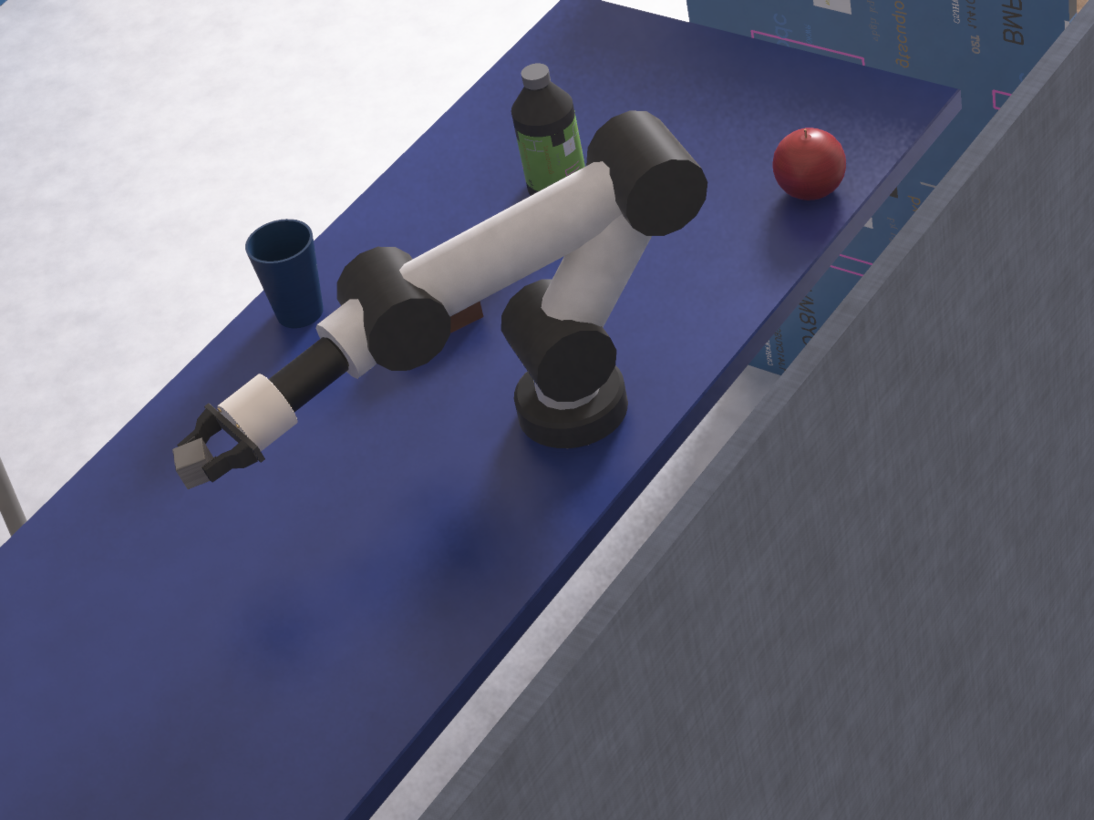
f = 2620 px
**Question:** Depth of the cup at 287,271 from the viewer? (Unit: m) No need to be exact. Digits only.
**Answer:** 2.7

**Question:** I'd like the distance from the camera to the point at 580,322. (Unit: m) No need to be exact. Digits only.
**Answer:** 2.5

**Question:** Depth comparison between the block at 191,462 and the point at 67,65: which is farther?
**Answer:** point at 67,65

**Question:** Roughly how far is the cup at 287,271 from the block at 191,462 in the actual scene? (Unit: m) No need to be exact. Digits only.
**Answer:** 0.3

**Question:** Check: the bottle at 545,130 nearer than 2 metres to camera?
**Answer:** no

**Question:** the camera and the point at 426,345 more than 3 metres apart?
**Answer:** no

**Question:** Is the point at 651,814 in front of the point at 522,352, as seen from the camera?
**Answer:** yes

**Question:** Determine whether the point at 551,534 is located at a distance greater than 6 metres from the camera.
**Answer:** no

